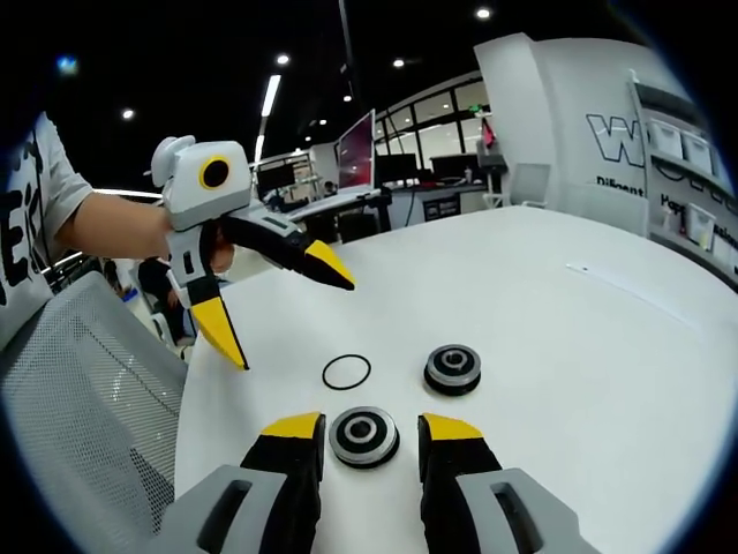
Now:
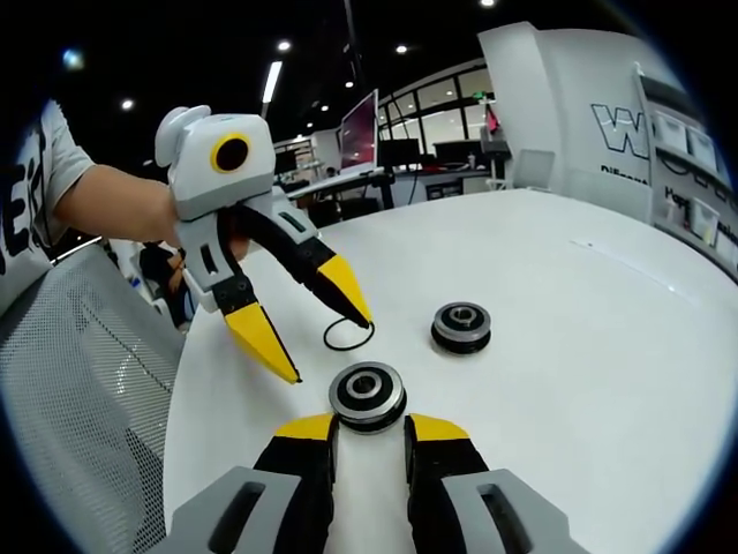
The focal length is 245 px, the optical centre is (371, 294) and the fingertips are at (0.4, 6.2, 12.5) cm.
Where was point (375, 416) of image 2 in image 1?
[371, 458]
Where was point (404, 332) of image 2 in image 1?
[398, 372]
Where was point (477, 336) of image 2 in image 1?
[468, 380]
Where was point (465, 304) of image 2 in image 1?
[457, 346]
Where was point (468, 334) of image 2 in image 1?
[460, 378]
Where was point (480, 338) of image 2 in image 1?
[470, 381]
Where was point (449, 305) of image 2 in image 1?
[441, 348]
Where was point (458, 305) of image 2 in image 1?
[450, 348]
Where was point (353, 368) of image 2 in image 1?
[350, 413]
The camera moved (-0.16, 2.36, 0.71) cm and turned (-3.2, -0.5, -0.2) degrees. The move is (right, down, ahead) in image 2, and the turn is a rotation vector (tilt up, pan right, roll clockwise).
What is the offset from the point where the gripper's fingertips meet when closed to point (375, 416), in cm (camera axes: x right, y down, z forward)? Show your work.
Match in image 1: (371, 458)
Lens distortion: too large to triangulate
Depth by eye: about 11.2 cm
Right of the camera: about 0.2 cm
Down from the camera: about 6.1 cm
From the fingertips = (right, down, depth) - fingertips = (0.2, 6.1, 11.2) - (0.4, 6.2, 12.5) = (-0.2, -0.1, -1.3) cm
Between the fingers? yes
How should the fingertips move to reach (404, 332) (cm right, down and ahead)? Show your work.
Match in image 1: (398, 372)
Lens distortion: too large to triangulate
Depth by eye: about 19.1 cm
Right of the camera = (x - centre x) * depth / focal length = (404 - 371) * 19.1 / 245 = 2.6 cm
Down from the camera = (y - centre y) * depth / focal length = (332 - 294) * 19.1 / 245 = 3.0 cm
From the fingertips = (right, down, depth) - fingertips = (2.6, 3.0, 19.1) - (0.4, 6.2, 12.5) = (2.2, -3.2, 6.6) cm
Between the fingers? no
